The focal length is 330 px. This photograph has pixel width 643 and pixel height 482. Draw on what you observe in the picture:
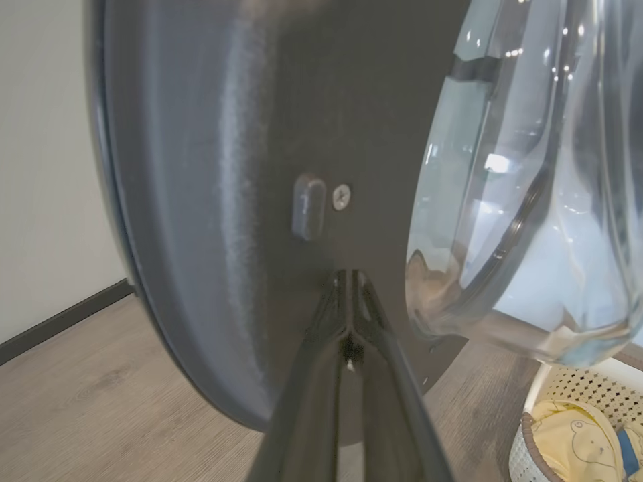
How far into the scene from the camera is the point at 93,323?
0.83 m

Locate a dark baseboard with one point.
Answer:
[25, 335]

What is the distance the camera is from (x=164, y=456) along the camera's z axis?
554 mm

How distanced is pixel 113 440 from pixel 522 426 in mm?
644

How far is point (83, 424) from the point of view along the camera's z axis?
2.035 ft

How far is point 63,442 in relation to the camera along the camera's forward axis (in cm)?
59.4

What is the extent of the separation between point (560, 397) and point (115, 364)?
0.84 meters

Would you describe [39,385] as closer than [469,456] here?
No

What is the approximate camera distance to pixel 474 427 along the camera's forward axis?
1.689ft

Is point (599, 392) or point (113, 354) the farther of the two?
point (113, 354)

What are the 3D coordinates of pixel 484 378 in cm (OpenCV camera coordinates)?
(29.8, 25.3, 57.7)

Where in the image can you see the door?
(226, 168)

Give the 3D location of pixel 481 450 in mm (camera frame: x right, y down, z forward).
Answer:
(246, 326, 486)

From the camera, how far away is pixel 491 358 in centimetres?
60.6

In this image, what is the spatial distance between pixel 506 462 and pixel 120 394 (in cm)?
68.9

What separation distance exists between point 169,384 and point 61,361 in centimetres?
28.0

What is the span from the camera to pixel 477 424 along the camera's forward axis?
517 millimetres

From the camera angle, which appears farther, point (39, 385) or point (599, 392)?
point (39, 385)

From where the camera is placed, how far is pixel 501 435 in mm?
495
